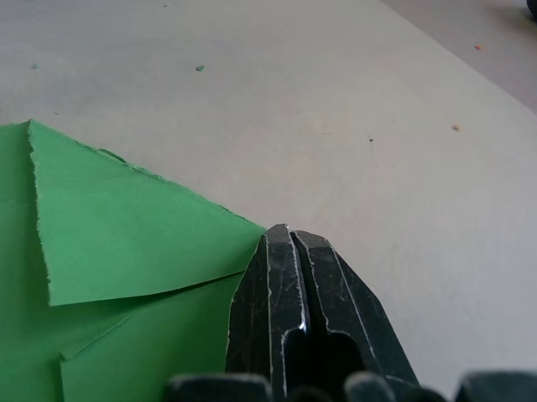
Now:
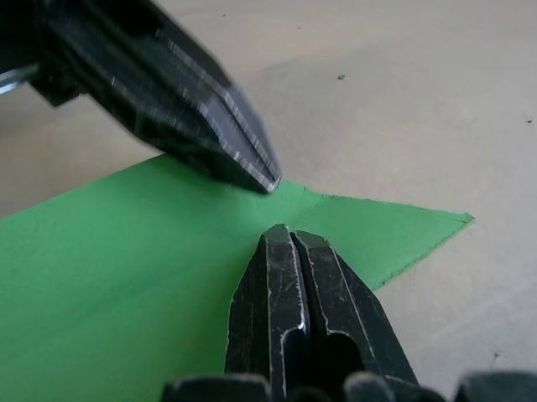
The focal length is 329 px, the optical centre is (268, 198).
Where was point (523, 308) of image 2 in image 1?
hidden
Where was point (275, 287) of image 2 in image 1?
on the gripper
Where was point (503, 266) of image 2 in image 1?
hidden
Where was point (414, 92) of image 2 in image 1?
[279, 92]
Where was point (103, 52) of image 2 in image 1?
out of view
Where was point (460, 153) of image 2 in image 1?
[312, 162]
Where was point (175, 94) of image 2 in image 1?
moved
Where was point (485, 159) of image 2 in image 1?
[335, 171]
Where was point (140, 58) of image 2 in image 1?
moved
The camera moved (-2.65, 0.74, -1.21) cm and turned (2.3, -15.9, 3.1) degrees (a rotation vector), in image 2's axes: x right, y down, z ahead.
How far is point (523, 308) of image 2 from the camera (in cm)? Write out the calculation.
Same point in image 1: hidden, so can't triangulate
Depth ≈ 9.7 cm
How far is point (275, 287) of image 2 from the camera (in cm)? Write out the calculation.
Same point in image 1: it moves with the camera, so can't triangulate
Depth ≈ 6.7 cm
